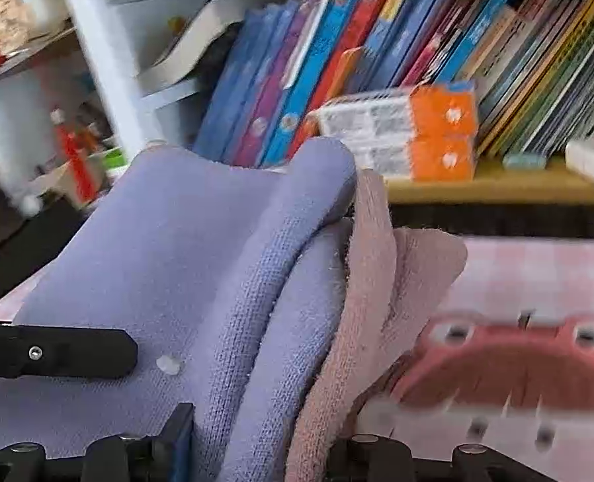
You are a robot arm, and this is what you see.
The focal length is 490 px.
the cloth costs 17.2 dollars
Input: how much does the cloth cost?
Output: it costs 17.2 dollars.
Input: Measure how far pixel 116,73 and pixel 80,14 are from each other. (in meters)
Output: 0.087 m
Input: How far off is pixel 513,114 from whoever took this picture? (in meters)
Output: 0.436 m
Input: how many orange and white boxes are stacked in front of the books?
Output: there are two of them.
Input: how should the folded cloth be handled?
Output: grip the folds gently and lift slowly
Input: Which would the camera see as farther away: the spot at 527,189 or pixel 116,73?
Output: pixel 116,73
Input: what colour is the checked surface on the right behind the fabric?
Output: it's pink and white.
Input: Taking depth into account, what's the distance between the spot at 527,189 and pixel 513,114? (in meters)
Output: 0.082 m
